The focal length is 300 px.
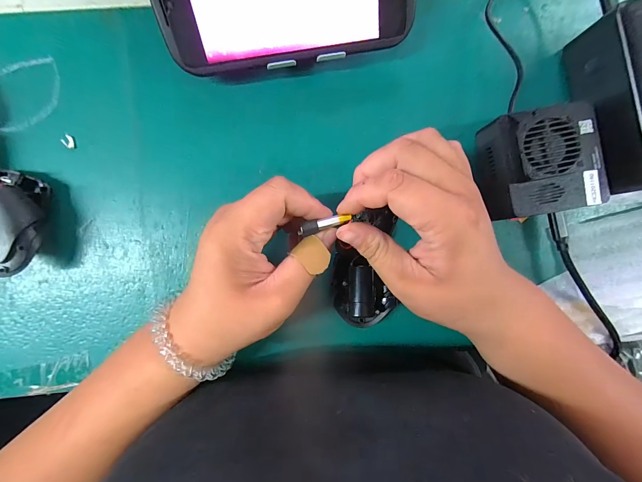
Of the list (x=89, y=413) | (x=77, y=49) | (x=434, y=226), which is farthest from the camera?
(x=77, y=49)

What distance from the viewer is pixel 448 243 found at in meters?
0.15

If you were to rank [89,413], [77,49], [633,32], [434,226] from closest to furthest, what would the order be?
[434,226]
[89,413]
[633,32]
[77,49]

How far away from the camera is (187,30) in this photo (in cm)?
20.4

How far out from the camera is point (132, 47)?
23.6cm

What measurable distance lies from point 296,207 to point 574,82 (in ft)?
0.85

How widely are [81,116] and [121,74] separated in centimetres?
4.6

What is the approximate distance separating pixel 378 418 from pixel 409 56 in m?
0.26

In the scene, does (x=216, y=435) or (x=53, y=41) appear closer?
(x=216, y=435)

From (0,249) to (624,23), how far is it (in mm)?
456

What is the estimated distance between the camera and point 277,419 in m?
0.16

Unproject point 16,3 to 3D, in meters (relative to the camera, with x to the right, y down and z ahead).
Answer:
(-0.242, -0.188, 0.238)

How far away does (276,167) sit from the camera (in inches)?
9.51

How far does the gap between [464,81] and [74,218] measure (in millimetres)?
331

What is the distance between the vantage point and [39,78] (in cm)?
23.5

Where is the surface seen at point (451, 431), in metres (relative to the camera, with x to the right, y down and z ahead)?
(0.066, 0.097, 0.152)

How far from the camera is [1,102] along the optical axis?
0.776 ft

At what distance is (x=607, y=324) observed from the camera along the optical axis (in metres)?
0.24

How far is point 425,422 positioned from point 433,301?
0.06 m

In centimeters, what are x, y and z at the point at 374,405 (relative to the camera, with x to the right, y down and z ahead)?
(3.1, 9.5, 17.3)

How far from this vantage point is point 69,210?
0.24 meters

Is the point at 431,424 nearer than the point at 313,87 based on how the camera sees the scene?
Yes

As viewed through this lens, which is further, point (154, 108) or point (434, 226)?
point (154, 108)
